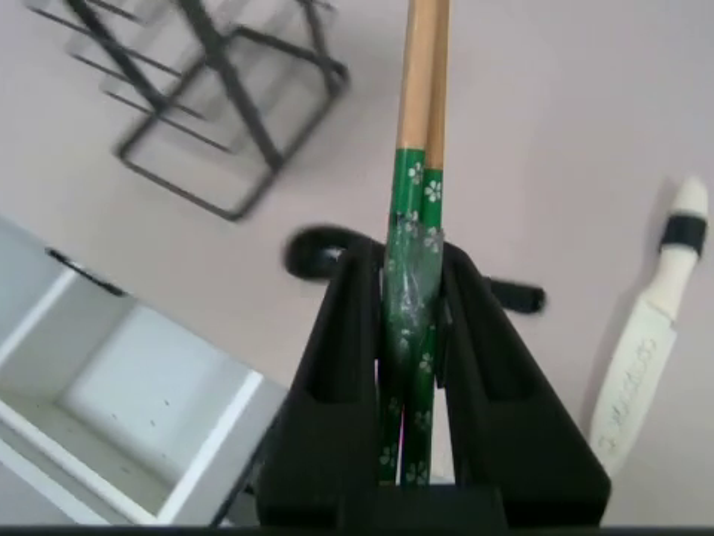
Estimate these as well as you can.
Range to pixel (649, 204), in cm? 32.5 cm.
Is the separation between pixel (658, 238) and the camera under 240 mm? No.
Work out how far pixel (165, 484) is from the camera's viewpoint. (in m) 0.668 m.
